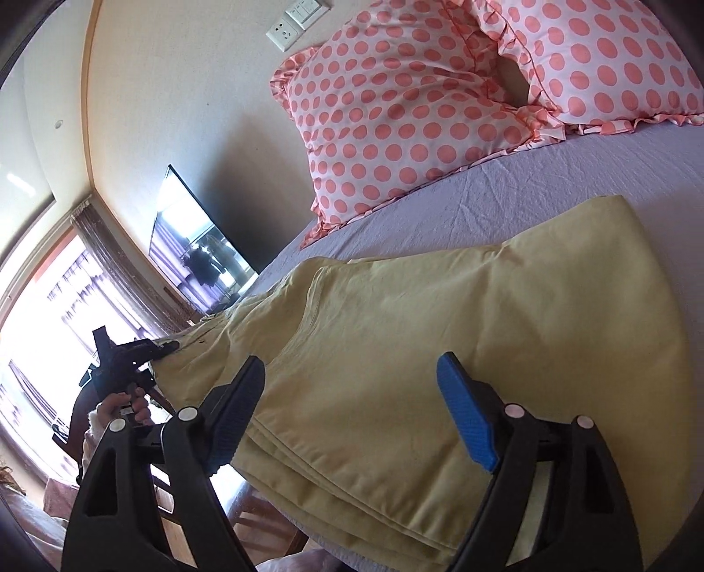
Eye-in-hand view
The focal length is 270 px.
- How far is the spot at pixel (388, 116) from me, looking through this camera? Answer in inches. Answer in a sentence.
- The camera is separated from the spot at pixel (388, 116) by 14.7 in.
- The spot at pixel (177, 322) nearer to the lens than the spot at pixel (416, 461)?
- no
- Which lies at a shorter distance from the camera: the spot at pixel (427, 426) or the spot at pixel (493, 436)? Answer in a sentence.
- Of the two, the spot at pixel (427, 426) and the spot at pixel (493, 436), the one nearest the camera is the spot at pixel (493, 436).
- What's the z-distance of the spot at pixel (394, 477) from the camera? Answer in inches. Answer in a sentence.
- The z-distance from the camera to the spot at pixel (394, 477) is 3.7 in.
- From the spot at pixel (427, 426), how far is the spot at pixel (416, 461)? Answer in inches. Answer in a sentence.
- The distance of the spot at pixel (427, 426) from the spot at pixel (416, 461) is about 0.7 in.
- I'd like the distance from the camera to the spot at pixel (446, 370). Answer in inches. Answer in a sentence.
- From the viewpoint of this photo, the spot at pixel (446, 370) is 4.1 in away.
